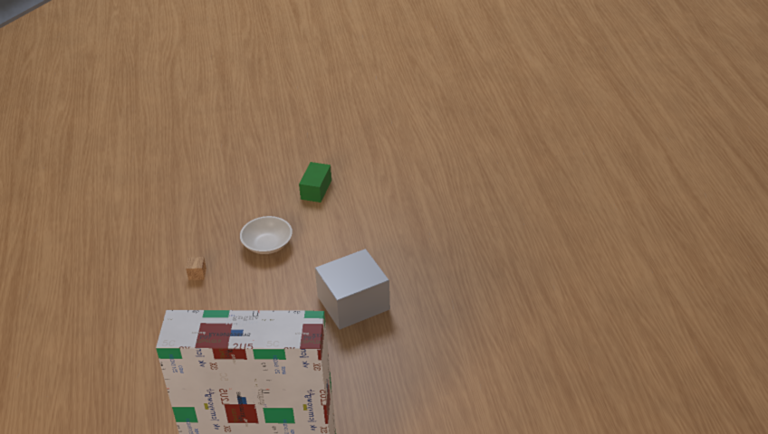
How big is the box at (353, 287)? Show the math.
True size ≈ 11.0 cm
Endpoints: (320, 301), (385, 275)
Size in pixels = √((385 − 320)² + (301 − 275)²) = 70 px
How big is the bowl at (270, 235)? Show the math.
True size ≈ 8.4 cm
Endpoints: (240, 235), (291, 235)
Size in pixels = 291 − 240 = 51 px
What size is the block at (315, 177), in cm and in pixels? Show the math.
True size ≈ 7.2 cm
Endpoints: (312, 201), (318, 162)
Size in pixels = √((318 − 312)² + (201 − 162)²) = 39 px
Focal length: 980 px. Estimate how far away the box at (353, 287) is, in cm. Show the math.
Depth = focal length × true size / size in pixels = 980 × 11.0 / 70 = 154.0 cm
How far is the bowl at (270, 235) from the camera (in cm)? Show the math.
Depth = focal length × true size / size in pixels = 980 × 8.4 / 51 = 161.4 cm
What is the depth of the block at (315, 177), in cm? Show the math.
Depth = focal length × true size / size in pixels = 980 × 7.2 / 39 = 180.9 cm
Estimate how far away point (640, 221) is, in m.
1.65
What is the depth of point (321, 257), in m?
1.60
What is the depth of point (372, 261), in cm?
149.5
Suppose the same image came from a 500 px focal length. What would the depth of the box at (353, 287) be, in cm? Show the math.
Depth = focal length × true size / size in pixels = 500 × 11.0 / 70 = 78.6 cm
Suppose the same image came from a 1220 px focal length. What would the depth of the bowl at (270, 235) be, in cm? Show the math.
Depth = focal length × true size / size in pixels = 1220 × 8.4 / 51 = 200.9 cm
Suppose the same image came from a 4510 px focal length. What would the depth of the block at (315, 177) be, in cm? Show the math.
Depth = focal length × true size / size in pixels = 4510 × 7.2 / 39 = 832.6 cm
